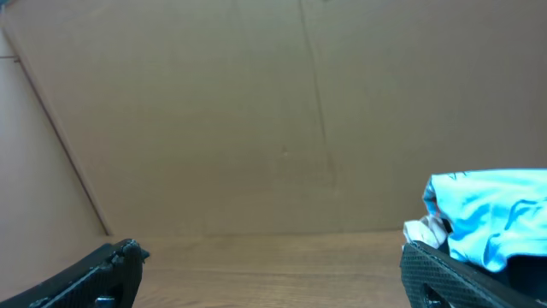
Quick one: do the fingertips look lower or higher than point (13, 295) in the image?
The fingertips are higher in the image.
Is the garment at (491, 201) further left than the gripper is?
no
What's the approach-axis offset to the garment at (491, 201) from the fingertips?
8.6 in from the fingertips.
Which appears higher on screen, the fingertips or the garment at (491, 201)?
The garment at (491, 201) is higher in the picture.
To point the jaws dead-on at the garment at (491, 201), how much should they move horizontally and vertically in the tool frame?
Go 10.9 in right and 5.1 in down.
